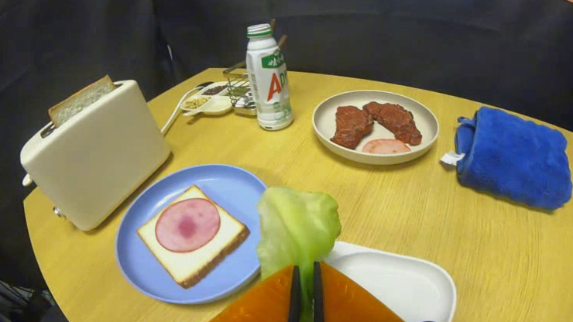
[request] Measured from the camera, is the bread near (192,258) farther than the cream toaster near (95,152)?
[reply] nope
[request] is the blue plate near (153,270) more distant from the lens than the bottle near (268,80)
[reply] nope
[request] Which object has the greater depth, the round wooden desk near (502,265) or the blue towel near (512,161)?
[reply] blue towel
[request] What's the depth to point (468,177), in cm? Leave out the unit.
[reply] 26.9
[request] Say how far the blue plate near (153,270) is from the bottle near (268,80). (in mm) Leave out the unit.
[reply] 340
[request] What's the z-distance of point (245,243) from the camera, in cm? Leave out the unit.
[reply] 25.3
